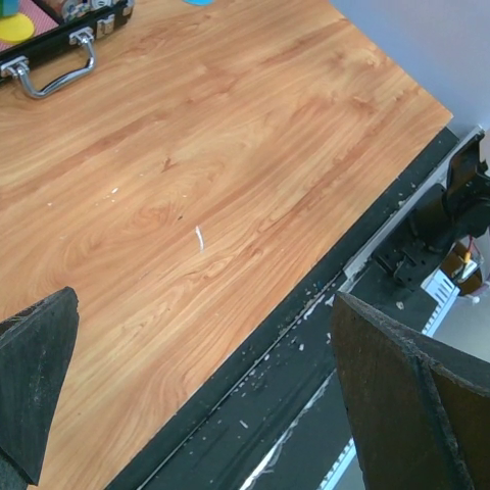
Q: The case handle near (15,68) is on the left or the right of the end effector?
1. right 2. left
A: 2
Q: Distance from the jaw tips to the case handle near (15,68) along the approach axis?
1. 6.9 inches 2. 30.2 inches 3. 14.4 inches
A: 3
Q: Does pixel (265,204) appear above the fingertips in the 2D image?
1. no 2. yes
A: 2
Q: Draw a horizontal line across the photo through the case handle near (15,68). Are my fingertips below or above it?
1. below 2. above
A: 1
